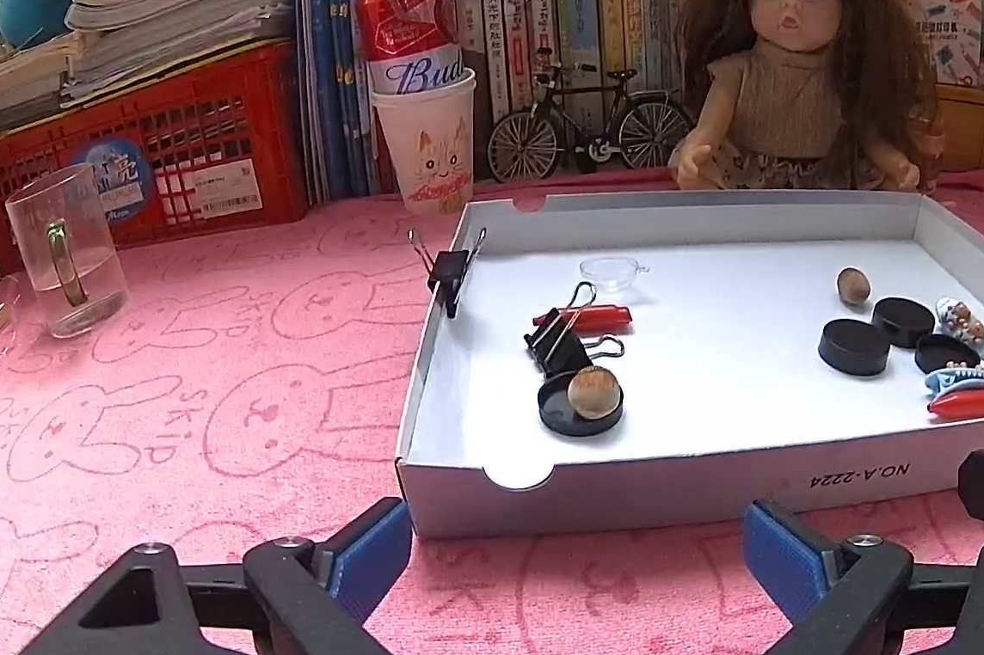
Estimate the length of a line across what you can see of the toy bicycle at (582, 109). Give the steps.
True size ≈ 14.2 cm
Edges: (501, 118), (672, 100)
Size in pixels = √((672 - 501)² + (118 - 100)²) = 172 px
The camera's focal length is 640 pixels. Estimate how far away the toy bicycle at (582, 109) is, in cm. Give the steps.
Distance = focal length × true size / size in pixels = 640 × 14.2 / 172 = 52.8 cm
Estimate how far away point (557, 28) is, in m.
0.482
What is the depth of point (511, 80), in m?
0.500
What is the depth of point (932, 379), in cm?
25.2
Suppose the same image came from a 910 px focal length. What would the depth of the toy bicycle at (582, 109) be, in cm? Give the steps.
Distance = focal length × true size / size in pixels = 910 × 14.2 / 172 = 75.1 cm
